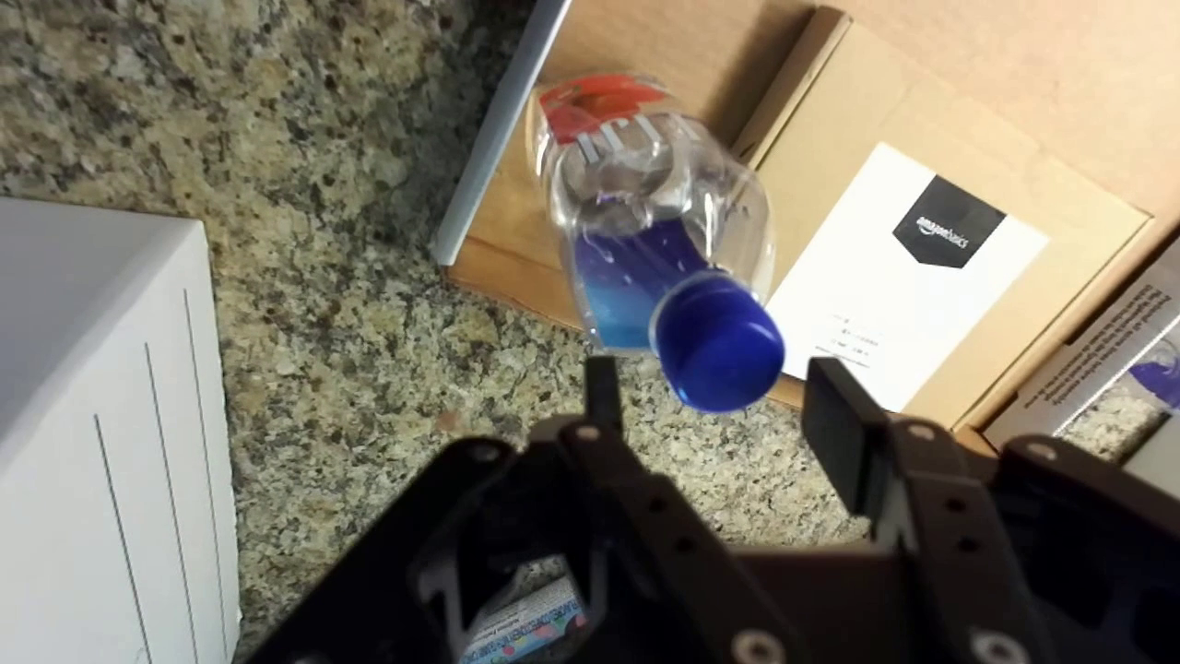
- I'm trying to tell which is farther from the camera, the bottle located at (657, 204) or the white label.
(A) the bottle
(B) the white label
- B
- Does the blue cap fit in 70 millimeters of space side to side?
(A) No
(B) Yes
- B
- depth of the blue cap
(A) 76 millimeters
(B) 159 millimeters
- B
